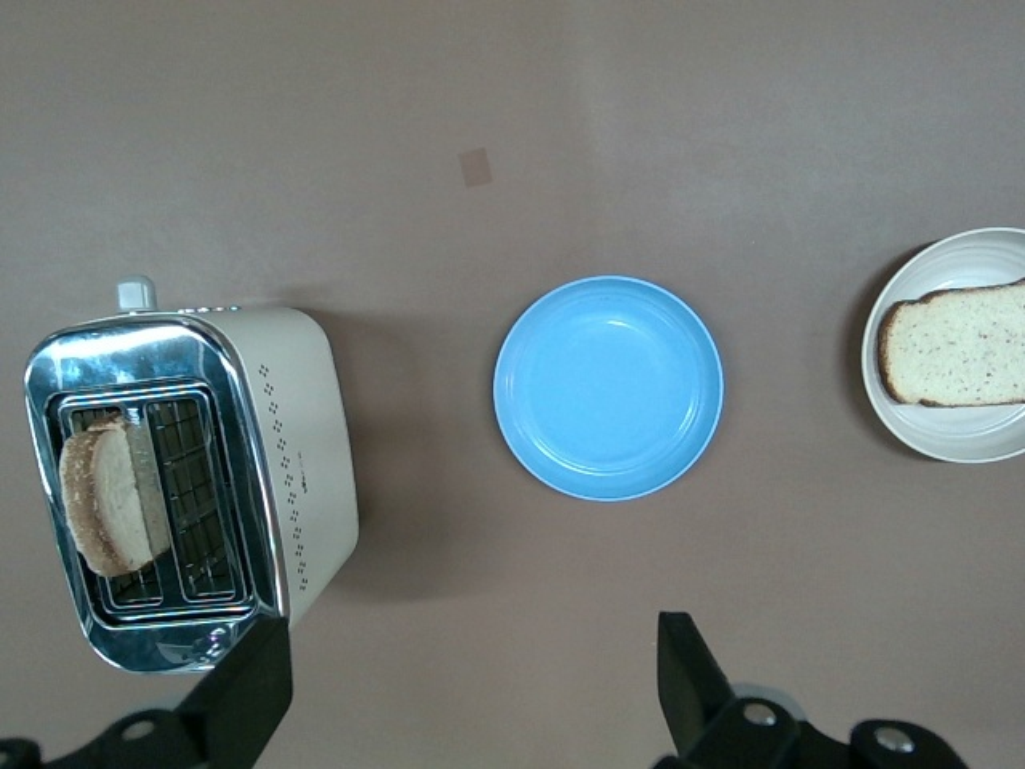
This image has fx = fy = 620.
<question>which direction does the blue plate seen at (610,369) need to be dragged to reach the bread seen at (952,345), right or left?</question>
<answer>right</answer>
<question>So in this shot, is the toaster right or left of the bread?</question>
<answer>left</answer>
<question>Would you say the blue plate seen at (610,369) is narrower than 100 mm?</question>
<answer>no</answer>
